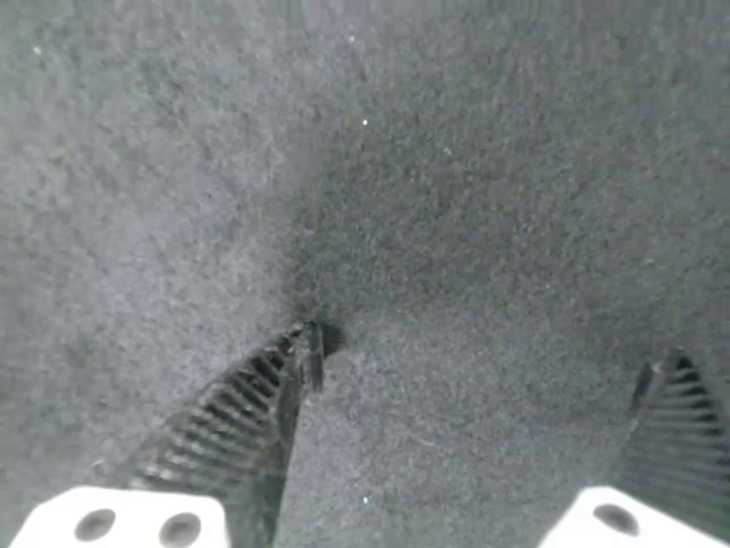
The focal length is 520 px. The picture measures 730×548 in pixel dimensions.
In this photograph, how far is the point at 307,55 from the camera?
10.0 cm

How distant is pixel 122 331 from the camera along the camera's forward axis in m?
0.120

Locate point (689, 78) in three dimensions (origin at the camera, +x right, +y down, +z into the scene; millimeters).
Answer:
(62, -36, 98)

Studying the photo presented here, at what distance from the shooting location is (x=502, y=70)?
0.098 m

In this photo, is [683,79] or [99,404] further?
[99,404]

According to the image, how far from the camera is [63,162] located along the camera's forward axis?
0.109 metres

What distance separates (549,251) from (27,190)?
112 millimetres

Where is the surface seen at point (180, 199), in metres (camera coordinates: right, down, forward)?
(-0.038, -0.015, 0.110)

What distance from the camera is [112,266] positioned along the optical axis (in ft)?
0.378

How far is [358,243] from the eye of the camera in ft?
0.362

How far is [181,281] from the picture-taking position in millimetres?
115

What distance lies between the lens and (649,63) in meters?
0.097

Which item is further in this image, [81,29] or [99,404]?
[99,404]

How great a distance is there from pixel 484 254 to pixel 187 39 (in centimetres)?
7.3

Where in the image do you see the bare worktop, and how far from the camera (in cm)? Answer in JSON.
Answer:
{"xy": [456, 171], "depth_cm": 10.5}

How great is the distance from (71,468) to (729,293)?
16.0 cm

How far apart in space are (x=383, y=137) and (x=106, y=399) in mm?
90
